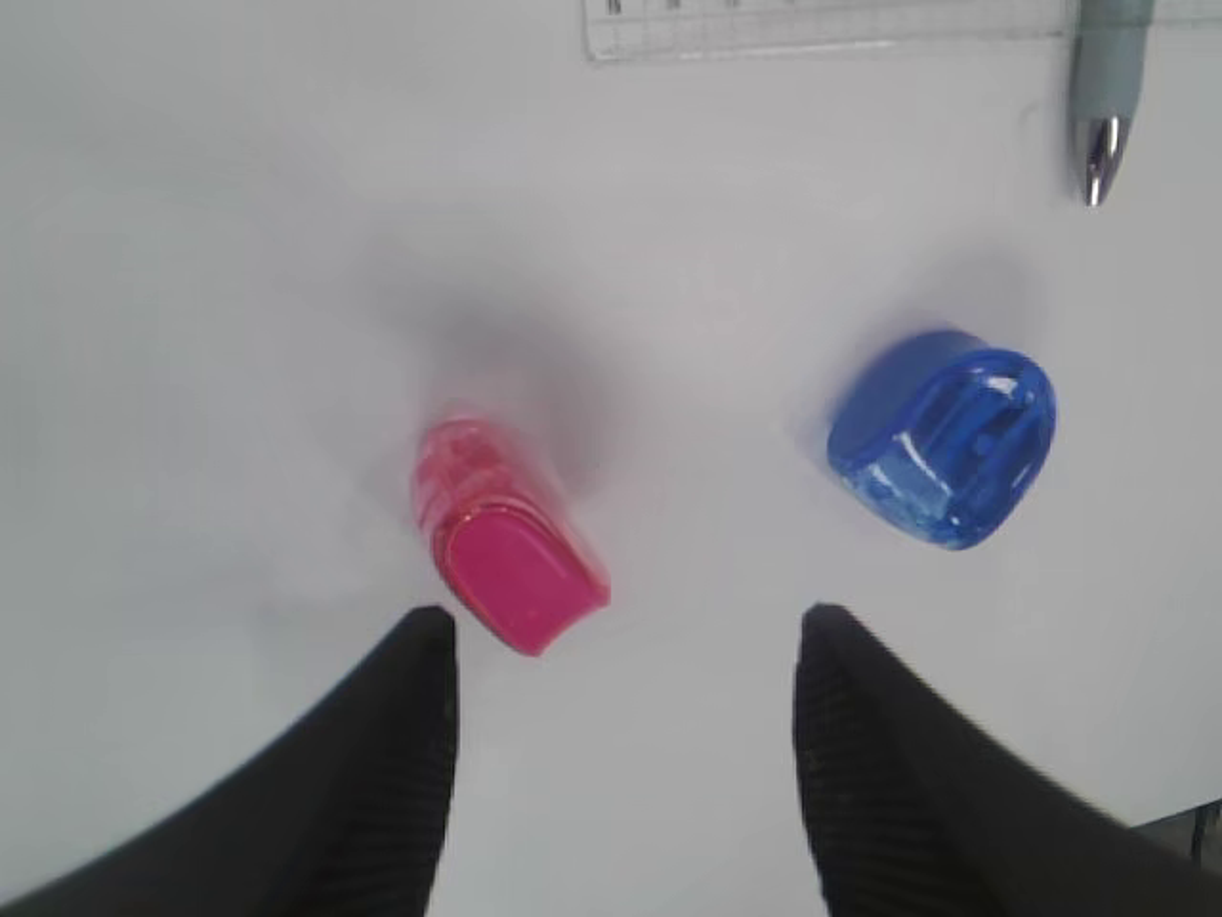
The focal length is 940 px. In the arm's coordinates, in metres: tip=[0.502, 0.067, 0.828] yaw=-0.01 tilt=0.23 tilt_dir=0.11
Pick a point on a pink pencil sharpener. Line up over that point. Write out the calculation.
Pink pencil sharpener: pixel (510, 554)
Where the gripper would land: (583, 560)
Error right in the image ≈ -0.012 m
Error up in the image ≈ 0.004 m
Image right, in the arm's axes = (cos(yaw), sin(yaw)) = (cos(-0.01), sin(-0.01)) = (1.000, -0.010)
Image up, in the arm's axes = (-sin(yaw), cos(yaw)) = (0.010, 1.000)
Move = error right · image right + error up · image up = -0.012 · (1.000, -0.010) + 0.004 · (0.010, 1.000) = (-0.012, 0.004) m
New position = tip + move = (0.502, 0.067) + (-0.012, 0.004) = (0.490, 0.071) m
Length of the move = √((-0.012)² + 0.004²) = 0.013 m
Lined up already (within 0.02 m)? 0.013 < 0.02, so yes
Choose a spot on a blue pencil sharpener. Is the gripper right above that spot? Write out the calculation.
Blue pencil sharpener: pixel (940, 440)
Where the gripper would land: (583, 560)
Error right in the image ≈ 0.072 m
Error up in the image ≈ 0.009 m
Image right, in the arm's axes = (cos(yaw), sin(yaw)) = (cos(-0.01), sin(-0.01)) = (1.000, -0.010)
Image up, in the arm's axes = (-sin(yaw), cos(yaw)) = (0.010, 1.000)
Move = error right · image right + error up · image up = 0.072 · (1.000, -0.010) + 0.009 · (0.010, 1.000) = (0.072, 0.008) m
New position = tip + move = (0.502, 0.067) + (0.072, 0.008) = (0.574, 0.075) m
Length of the move = √(0.072² + 0.008²) = 0.072 m
Lined up (within 0.02 m)? 0.072 ≥ 0.02, so no
